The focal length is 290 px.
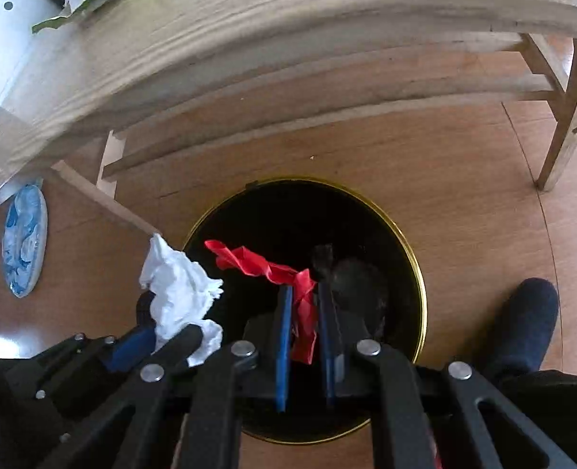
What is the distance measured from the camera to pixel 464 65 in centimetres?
47.9

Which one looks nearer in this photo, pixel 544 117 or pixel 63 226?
pixel 544 117

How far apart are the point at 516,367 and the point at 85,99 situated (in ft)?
1.507

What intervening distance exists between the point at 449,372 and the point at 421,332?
6.04 inches

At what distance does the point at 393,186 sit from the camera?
0.487 meters

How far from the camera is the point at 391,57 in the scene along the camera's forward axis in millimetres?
540

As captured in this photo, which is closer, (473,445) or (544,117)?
(473,445)

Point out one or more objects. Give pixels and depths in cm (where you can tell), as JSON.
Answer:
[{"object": "wooden table", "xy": [351, 4], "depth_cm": 6.0}, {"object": "black bin", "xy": [399, 291]}]

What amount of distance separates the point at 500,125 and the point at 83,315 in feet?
3.843

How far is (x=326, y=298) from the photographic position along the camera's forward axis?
0.358ft

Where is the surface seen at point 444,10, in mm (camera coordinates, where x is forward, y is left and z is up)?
(55, -43, 63)

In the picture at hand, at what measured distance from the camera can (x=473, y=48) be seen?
26.8 centimetres

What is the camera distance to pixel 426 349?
415 millimetres

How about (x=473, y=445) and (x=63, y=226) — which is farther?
(x=63, y=226)

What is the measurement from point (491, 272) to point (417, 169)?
225mm

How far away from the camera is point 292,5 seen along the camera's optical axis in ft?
0.214

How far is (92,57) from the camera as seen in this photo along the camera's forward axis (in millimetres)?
113

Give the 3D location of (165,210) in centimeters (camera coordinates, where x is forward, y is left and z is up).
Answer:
(65.5, 29.4, 5.5)
